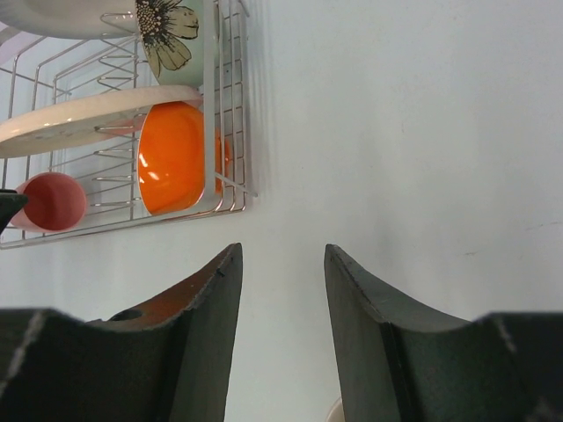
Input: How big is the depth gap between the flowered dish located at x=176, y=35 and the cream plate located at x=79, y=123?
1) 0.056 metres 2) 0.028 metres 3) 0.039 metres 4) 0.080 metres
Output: 1)
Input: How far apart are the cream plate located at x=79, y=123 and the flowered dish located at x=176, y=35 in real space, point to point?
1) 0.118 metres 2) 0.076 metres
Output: 1)
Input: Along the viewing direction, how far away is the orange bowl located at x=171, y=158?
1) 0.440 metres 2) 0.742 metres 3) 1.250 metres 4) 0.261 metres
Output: 4)
